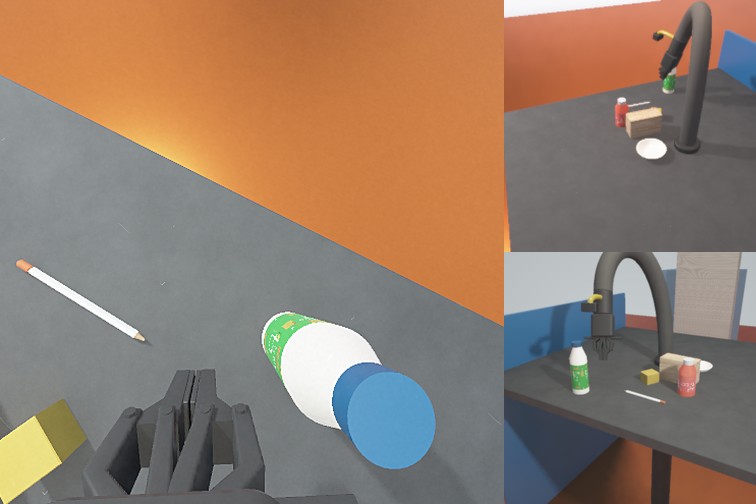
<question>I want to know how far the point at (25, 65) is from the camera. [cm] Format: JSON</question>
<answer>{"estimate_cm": 106.4}</answer>
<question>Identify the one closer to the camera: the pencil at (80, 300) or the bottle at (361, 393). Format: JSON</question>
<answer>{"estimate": "bottle"}</answer>
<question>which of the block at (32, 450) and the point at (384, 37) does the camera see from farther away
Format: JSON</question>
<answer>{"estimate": "point at (384, 37)"}</answer>
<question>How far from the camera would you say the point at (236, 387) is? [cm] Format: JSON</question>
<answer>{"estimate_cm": 22.5}</answer>
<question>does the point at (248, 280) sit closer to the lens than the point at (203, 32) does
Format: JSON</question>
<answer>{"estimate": true}</answer>
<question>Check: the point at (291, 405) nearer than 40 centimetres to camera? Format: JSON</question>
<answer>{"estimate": true}</answer>
